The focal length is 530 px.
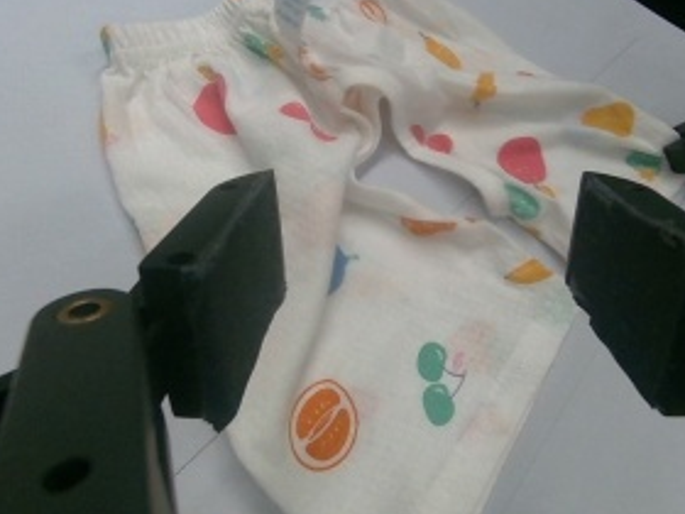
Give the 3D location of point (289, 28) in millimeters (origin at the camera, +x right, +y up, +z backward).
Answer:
(-27, 120, -282)

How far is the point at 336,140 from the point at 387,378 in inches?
4.87

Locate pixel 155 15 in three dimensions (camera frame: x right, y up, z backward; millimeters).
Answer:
(-98, 127, -290)

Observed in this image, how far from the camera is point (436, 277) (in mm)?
234

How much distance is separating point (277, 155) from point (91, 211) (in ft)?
0.27

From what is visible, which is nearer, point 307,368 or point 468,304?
point 307,368

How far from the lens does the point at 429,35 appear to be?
0.34 metres

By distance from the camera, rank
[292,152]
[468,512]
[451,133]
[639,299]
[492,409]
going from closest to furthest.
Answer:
[639,299] < [468,512] < [492,409] < [292,152] < [451,133]

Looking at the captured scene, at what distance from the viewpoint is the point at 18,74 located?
9.77 inches

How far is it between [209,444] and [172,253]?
115 mm

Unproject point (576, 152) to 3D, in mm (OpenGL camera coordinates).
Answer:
(139, 62, -305)

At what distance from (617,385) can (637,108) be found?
194mm

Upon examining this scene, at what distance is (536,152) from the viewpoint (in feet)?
0.97

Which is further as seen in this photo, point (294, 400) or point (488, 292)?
point (488, 292)

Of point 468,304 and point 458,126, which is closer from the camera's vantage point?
point 468,304

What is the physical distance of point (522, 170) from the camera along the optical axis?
286 mm

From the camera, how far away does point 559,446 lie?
0.20 meters

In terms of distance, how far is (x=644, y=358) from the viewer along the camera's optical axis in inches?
3.38

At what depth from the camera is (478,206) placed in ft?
0.87

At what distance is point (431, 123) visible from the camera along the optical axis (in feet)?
0.95

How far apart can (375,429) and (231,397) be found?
113 mm

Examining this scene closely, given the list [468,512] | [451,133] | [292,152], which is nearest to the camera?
[468,512]
